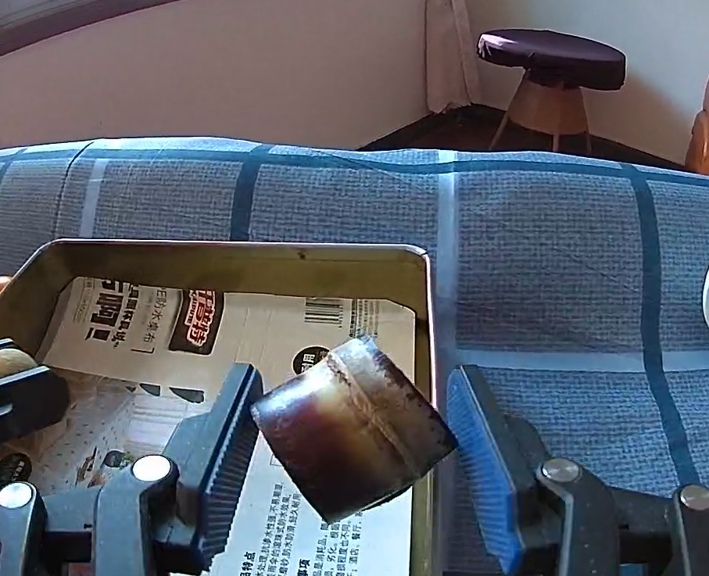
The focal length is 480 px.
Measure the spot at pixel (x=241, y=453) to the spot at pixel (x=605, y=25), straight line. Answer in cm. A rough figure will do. Roughly 238 cm.
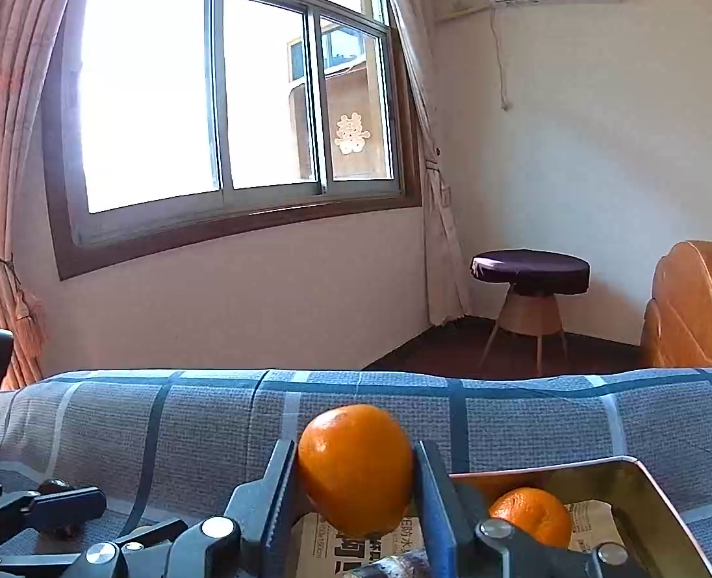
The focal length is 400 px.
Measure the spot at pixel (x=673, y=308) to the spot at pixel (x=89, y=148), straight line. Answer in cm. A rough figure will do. Roughly 207 cm.
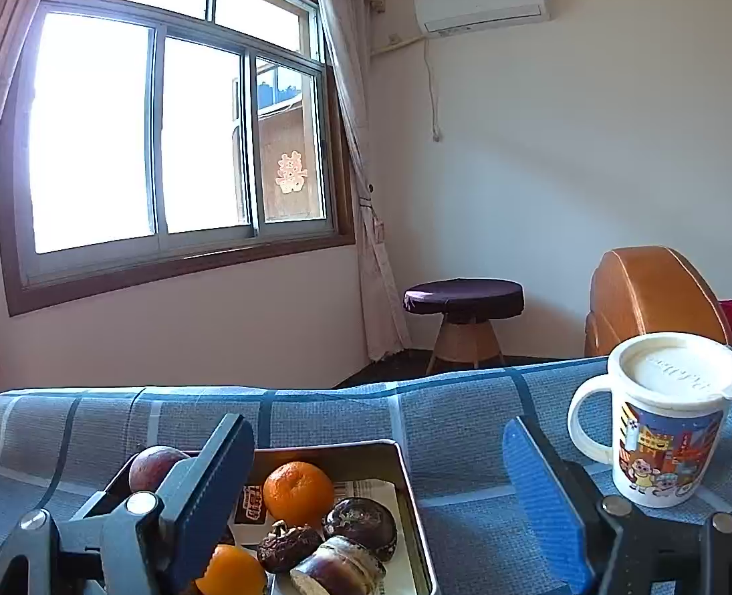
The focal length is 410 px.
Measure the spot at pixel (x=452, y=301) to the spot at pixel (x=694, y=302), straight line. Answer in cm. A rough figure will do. Roughly 113 cm.
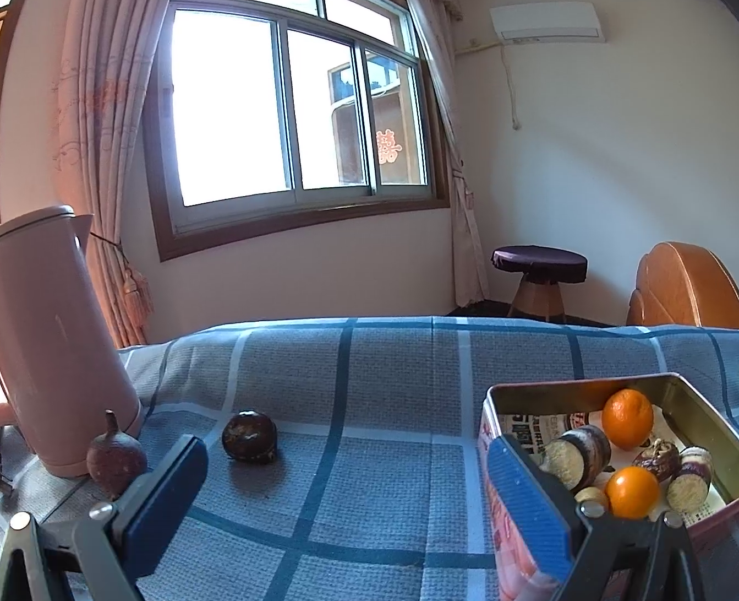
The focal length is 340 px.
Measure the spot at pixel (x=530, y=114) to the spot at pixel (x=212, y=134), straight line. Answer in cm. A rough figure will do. Roughly 207 cm.
